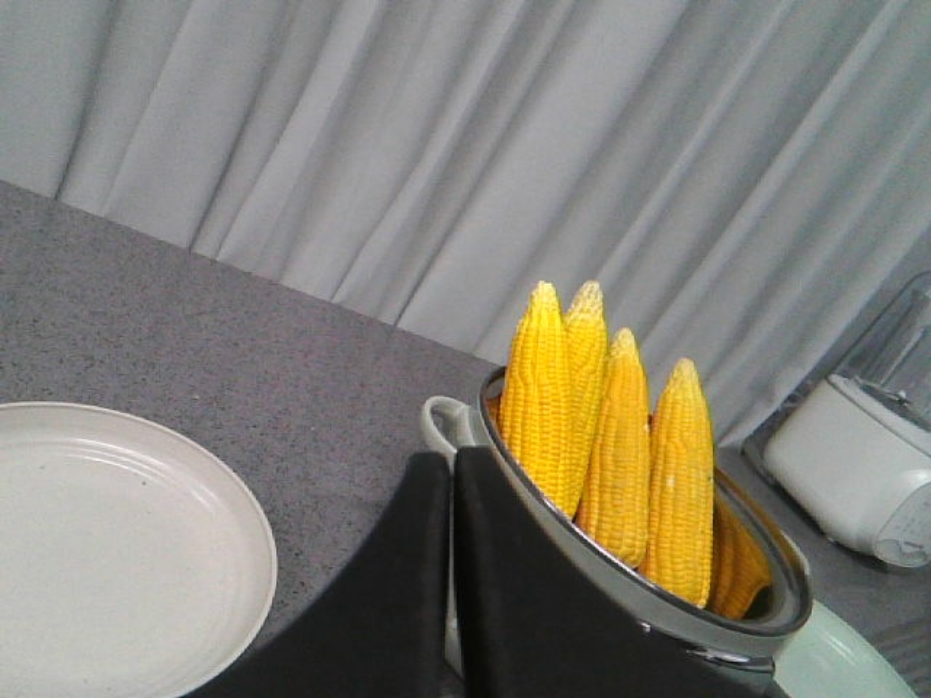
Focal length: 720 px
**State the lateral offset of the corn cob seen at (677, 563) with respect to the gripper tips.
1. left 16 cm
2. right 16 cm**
2

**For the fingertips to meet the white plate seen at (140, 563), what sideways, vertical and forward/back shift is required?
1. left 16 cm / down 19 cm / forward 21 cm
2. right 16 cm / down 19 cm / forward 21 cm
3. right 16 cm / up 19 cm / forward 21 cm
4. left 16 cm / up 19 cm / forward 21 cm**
1

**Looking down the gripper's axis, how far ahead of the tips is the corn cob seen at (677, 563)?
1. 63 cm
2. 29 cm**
2

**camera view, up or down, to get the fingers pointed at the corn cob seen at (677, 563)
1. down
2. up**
1

